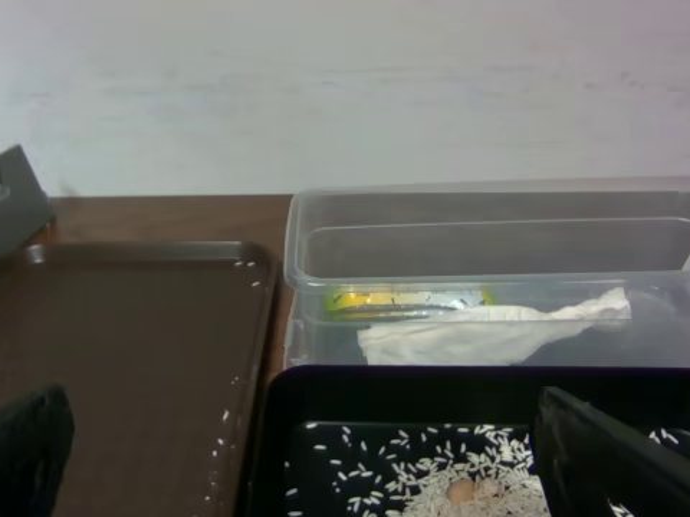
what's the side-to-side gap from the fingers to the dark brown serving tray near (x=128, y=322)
5.6 in to the left.

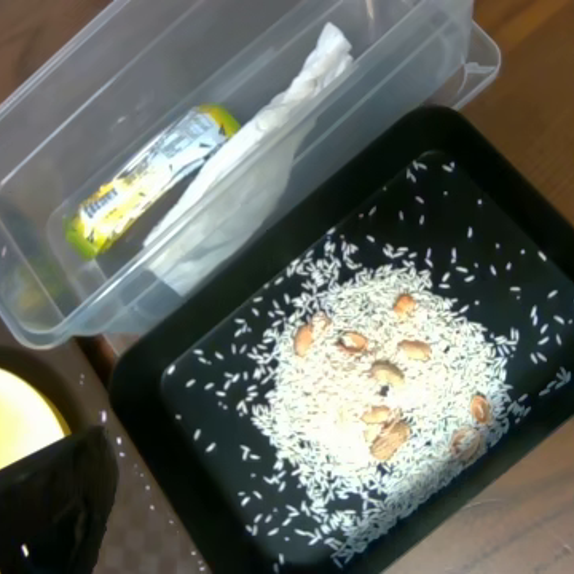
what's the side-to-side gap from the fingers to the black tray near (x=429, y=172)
1.6 in to the right.

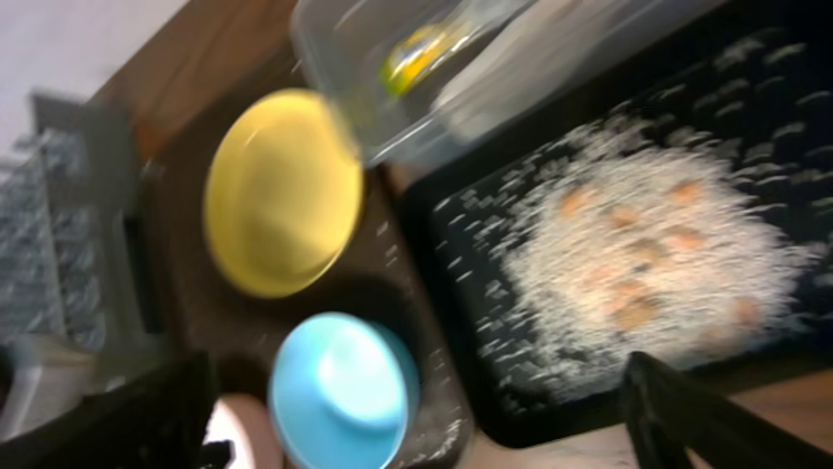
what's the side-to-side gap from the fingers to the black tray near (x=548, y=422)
3.6 in to the right.

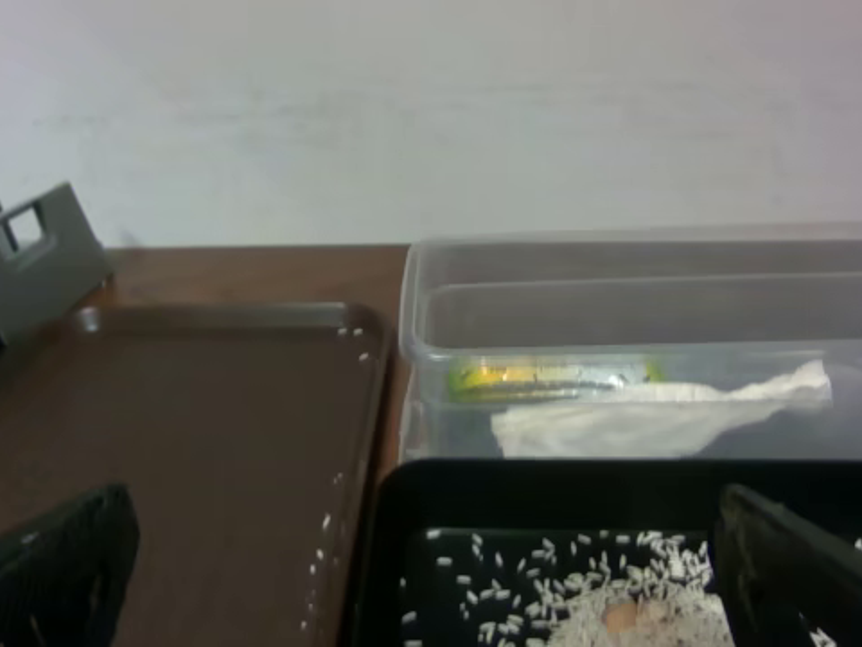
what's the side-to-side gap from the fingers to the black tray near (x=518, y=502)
2.0 in to the right.

